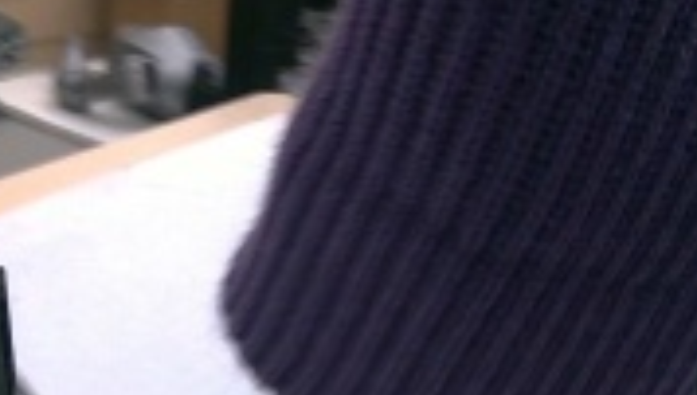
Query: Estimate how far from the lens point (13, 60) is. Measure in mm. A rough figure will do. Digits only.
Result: 1226
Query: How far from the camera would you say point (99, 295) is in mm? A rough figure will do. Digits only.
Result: 414
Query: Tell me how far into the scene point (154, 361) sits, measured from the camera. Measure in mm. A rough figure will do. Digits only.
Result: 368
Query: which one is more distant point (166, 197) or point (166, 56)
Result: point (166, 56)
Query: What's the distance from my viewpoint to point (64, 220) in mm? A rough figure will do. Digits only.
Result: 486
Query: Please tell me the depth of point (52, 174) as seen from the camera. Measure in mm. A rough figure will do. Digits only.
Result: 602
